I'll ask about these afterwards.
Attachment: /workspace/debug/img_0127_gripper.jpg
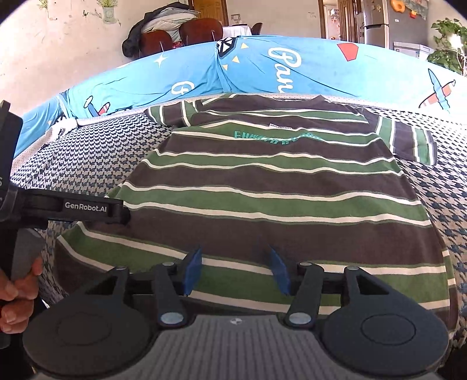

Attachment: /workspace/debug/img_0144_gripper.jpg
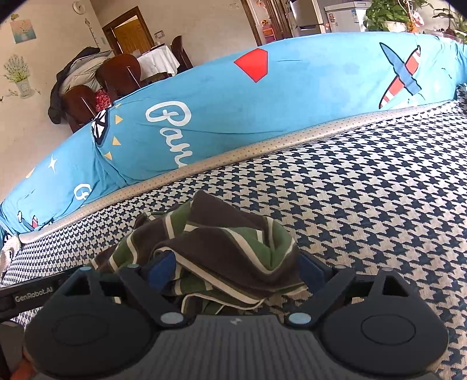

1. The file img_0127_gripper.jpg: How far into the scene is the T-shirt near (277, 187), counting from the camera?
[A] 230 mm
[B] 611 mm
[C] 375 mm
[A]
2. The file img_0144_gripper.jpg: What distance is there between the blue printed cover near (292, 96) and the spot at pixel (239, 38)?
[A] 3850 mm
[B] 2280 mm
[A]
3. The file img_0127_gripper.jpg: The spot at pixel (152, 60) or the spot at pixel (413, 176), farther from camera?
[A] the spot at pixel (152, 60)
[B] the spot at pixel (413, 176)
[A]
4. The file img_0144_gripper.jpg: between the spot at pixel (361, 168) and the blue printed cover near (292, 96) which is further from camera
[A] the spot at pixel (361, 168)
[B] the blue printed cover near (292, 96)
[B]
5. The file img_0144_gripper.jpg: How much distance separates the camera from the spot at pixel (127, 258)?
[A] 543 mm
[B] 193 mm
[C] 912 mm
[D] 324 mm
[B]
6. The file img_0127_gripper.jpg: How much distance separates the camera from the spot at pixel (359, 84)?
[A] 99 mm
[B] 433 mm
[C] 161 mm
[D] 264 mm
[B]
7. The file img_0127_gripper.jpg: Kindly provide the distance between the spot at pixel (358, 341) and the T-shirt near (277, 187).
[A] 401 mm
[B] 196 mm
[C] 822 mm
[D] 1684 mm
[B]
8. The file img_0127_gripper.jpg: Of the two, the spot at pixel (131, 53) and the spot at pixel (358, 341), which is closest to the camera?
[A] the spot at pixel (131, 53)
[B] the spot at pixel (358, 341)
[B]
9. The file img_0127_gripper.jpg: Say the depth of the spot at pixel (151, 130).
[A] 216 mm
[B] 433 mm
[B]
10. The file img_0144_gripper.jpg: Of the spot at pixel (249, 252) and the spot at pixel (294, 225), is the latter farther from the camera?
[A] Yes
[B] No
[A]
